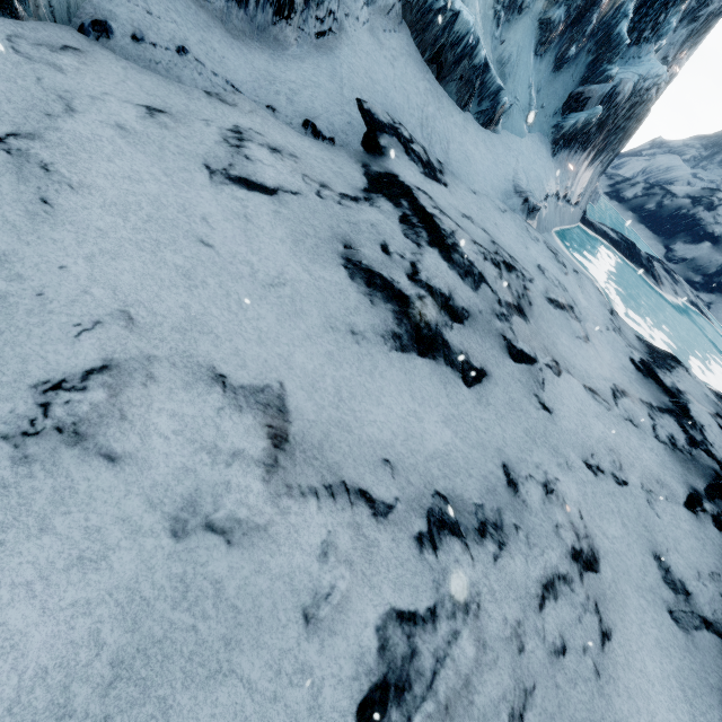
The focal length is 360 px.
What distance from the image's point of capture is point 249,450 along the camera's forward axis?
9.82 feet

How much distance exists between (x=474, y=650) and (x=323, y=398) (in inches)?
99.4

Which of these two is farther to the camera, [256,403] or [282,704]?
[256,403]

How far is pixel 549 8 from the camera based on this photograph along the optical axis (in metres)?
12.2

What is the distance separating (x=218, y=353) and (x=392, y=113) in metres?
8.24

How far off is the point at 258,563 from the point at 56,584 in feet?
3.72

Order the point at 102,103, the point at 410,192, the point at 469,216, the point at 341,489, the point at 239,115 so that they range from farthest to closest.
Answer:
the point at 469,216
the point at 410,192
the point at 239,115
the point at 102,103
the point at 341,489

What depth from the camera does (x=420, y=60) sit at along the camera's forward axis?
33.0 feet

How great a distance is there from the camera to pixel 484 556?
3.60 metres

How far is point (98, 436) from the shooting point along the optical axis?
2498 millimetres

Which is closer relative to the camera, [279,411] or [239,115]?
[279,411]

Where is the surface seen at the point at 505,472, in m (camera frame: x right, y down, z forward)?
(1.85, 1.42, 4.62)

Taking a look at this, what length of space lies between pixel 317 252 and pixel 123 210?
7.41ft

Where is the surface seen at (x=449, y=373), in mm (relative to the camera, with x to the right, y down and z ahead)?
(1270, 186, 5176)

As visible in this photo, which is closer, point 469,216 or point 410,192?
point 410,192

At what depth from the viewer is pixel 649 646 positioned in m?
4.40

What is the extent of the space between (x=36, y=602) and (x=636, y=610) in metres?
6.20

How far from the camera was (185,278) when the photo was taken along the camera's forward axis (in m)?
3.71

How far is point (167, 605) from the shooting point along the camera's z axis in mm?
2211

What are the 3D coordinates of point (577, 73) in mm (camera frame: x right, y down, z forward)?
(8331, -11072, 13922)

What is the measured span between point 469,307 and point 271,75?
5.86 meters

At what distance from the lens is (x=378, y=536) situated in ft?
10.3

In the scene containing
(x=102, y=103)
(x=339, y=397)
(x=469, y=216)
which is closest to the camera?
(x=339, y=397)
